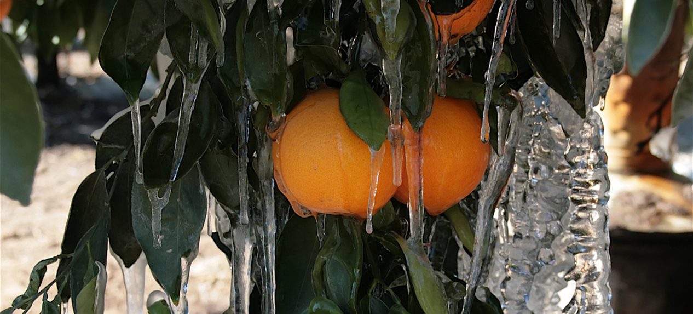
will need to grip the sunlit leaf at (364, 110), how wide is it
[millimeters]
Just about 23 millimeters.

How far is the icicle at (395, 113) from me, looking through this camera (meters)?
That's 0.502 meters.

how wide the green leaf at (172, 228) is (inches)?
Probably around 1.7 inches.

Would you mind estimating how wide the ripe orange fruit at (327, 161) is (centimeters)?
About 7.6 centimeters, judging by the image.

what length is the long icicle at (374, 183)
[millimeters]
Roughly 52 millimeters.

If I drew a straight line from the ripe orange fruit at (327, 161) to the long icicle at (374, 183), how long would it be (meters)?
About 0.032 meters, straight-line.

